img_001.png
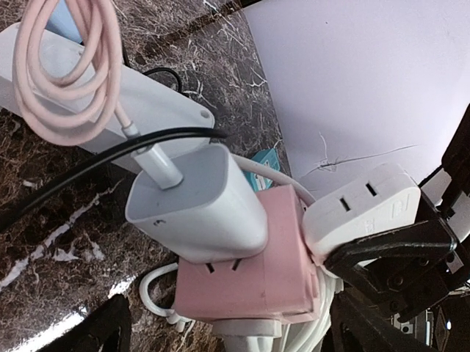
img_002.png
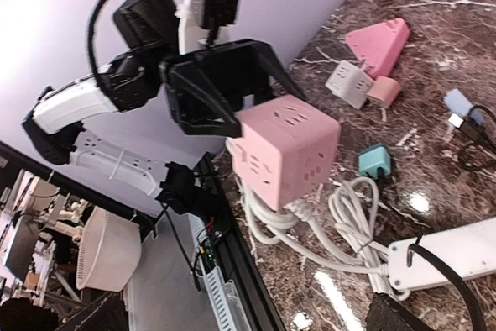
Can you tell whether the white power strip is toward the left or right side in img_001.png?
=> left
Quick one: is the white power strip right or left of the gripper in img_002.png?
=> right
